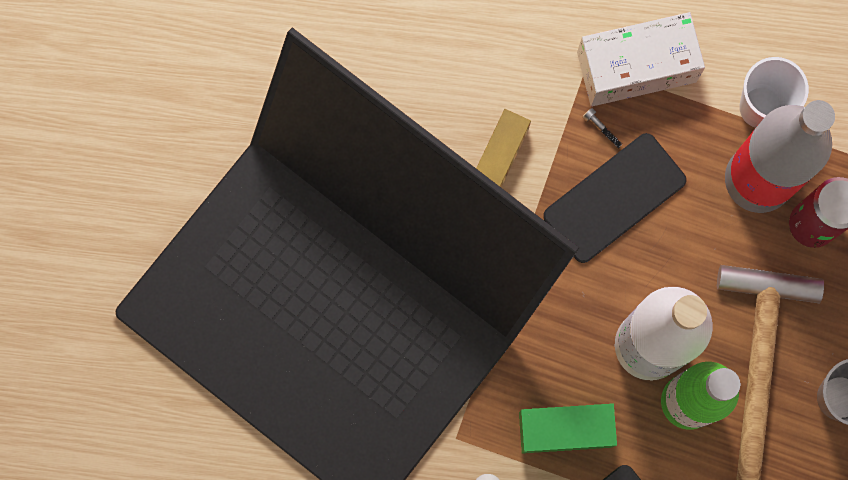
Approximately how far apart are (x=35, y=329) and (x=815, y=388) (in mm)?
839

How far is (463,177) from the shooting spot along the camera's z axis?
5.811 ft

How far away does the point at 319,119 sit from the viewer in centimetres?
185.3

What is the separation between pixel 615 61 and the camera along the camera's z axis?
1927mm

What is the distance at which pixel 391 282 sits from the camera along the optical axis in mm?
1943

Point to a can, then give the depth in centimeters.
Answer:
(821, 214), 183.2 centimeters

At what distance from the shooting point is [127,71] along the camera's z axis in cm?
199.3

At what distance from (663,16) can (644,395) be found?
16.54 inches

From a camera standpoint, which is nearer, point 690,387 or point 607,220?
point 690,387

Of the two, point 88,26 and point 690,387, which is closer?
point 690,387

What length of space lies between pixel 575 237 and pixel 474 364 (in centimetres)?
17.6

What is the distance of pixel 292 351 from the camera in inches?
76.04

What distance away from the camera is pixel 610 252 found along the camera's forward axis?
196.1cm

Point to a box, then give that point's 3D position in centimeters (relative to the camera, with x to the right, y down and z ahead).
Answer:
(640,59), at (23.1, -19.2, 192.8)

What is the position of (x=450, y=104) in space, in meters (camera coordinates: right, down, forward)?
(0.029, -0.149, 1.987)

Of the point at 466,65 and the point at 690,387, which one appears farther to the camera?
the point at 466,65

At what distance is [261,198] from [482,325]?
27.5cm

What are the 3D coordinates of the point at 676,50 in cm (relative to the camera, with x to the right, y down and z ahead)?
(26.9, -20.2, 192.9)

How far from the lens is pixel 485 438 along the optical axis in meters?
1.93
